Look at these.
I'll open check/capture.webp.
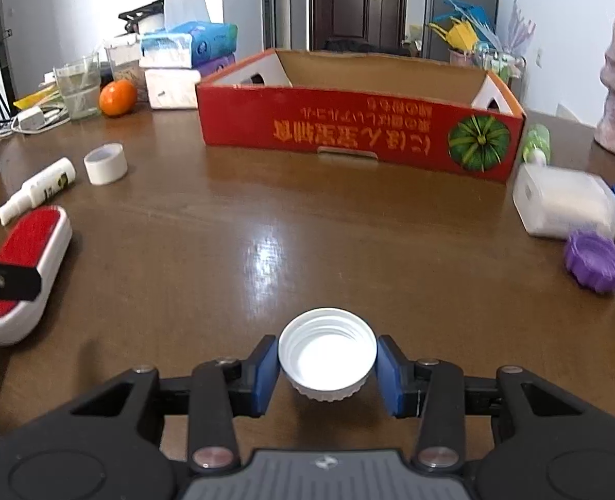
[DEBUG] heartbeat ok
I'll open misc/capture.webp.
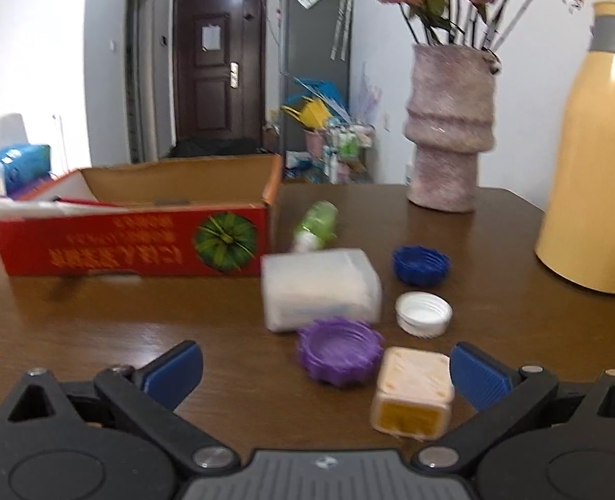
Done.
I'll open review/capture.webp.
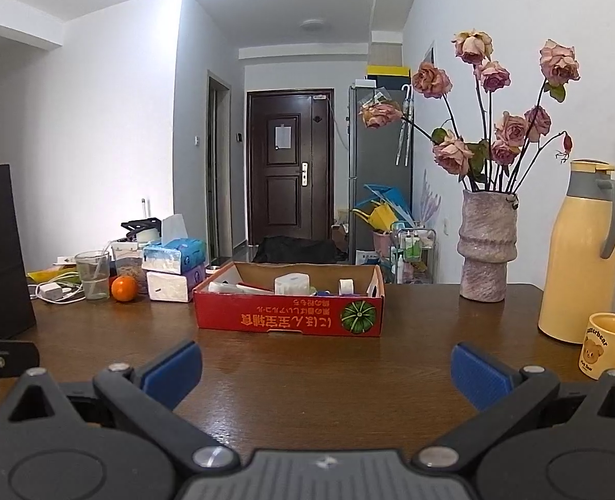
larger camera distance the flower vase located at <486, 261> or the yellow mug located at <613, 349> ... flower vase
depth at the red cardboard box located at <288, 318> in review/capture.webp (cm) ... 62.1
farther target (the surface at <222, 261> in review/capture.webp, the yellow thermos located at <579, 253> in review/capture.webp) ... surface at <222, 261> in review/capture.webp
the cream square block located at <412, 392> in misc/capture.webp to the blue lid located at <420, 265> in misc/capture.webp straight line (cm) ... 17.7
